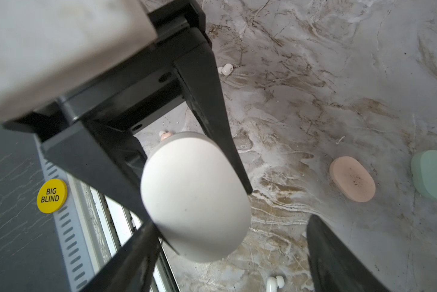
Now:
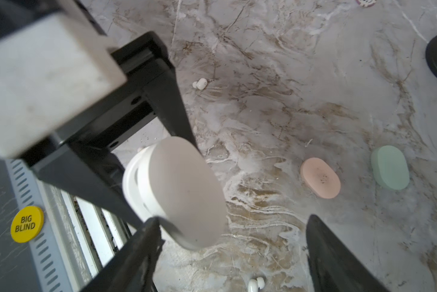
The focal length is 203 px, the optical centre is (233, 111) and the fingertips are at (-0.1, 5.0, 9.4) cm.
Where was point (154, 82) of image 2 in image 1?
[187, 56]
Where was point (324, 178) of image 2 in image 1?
[357, 180]
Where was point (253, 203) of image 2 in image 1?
[276, 199]
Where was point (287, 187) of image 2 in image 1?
[314, 185]
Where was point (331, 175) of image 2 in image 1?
[365, 177]
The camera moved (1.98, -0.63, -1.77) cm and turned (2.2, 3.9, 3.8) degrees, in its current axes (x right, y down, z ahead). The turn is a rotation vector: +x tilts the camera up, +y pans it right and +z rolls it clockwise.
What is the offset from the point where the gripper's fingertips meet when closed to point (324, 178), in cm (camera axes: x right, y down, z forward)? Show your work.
Match in image 1: (357, 180)
Lens distortion: small
Corrected for the turn = (357, 180) rotated by (-2.2, -3.9, -3.8) degrees = (345, 178)
Parallax in x = 345 - 324 = 21 px
Pixels from centre = 345 - 233 = 112 px
Depth = (focal length * move right - pixels from centre * move ahead) / parallax = (203 * 1.98 - 112 * (-1.77)) / 21 = (401.94 - (-198.24)) / 21 = 600.18 / 21 = 28.6 cm
Right of the camera: about 12.8 cm
Down from the camera: about 8.9 cm
From the fingertips = (right, down, depth) - fingertips = (12.8, 8.9, 28.6) - (-0.1, 5.0, 9.4) = (12.9, 3.9, 19.2) cm
Between the fingers? no
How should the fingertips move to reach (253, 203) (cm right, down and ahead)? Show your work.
Match in image 1: (276, 199)
Lens distortion: small
Corrected for the turn = (276, 199) rotated by (-2.2, -3.9, -3.8) degrees = (268, 205)
Parallax in x = 268 - 253 = 15 px
Pixels from centre = 268 - 233 = 35 px
Depth = (focal length * move right - pixels from centre * move ahead) / parallax = (203 * 1.98 - 35 * (-1.77)) / 15 = (401.94 - (-61.95)) / 15 = 463.89 / 15 = 30.9 cm
Right of the camera: about 3.0 cm
Down from the camera: about 13.3 cm
From the fingertips = (right, down, depth) - fingertips = (3.0, 13.3, 30.9) - (-0.1, 5.0, 9.4) = (3.1, 8.3, 21.5) cm
Between the fingers? no
